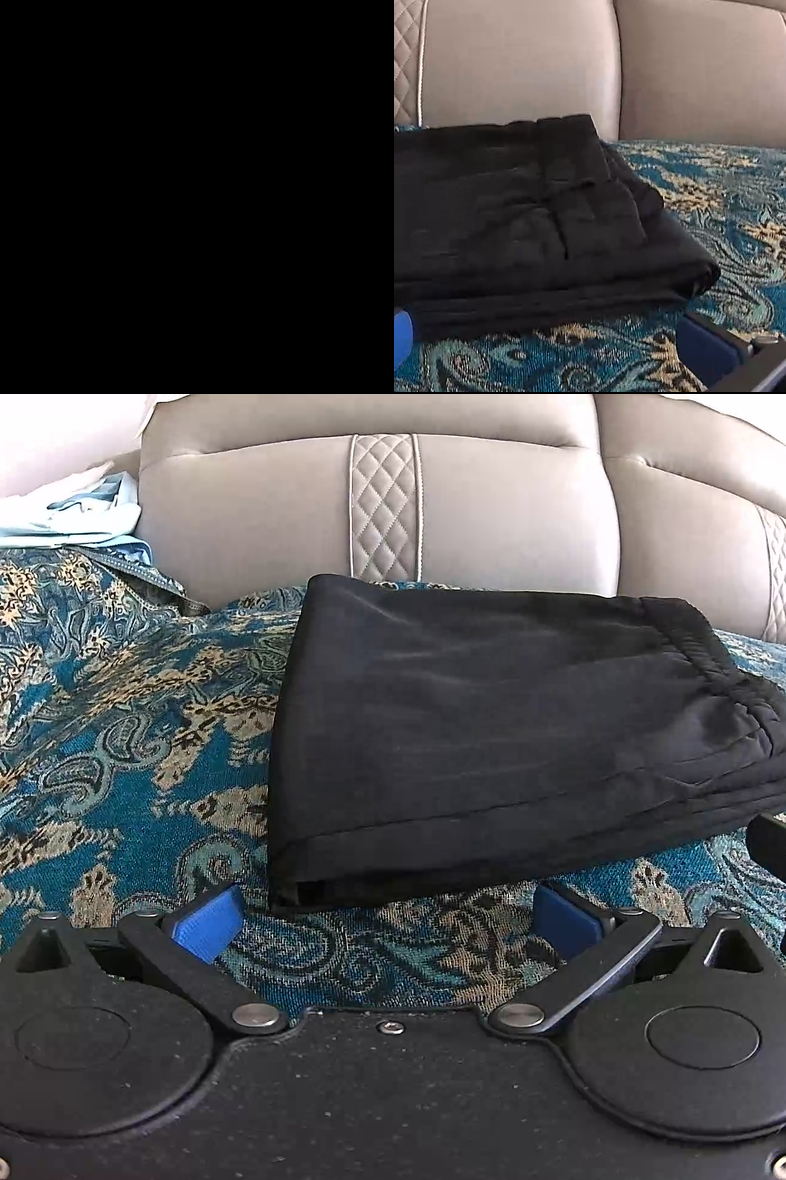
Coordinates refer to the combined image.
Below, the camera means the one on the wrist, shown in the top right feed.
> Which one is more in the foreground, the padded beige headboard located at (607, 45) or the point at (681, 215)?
the point at (681, 215)
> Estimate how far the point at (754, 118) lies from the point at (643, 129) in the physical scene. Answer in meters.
0.177 meters
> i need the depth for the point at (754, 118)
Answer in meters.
0.618 meters
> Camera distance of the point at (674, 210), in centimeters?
29.8 centimeters
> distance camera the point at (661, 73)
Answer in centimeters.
60.7 centimeters
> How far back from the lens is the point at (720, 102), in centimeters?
61.1 centimeters
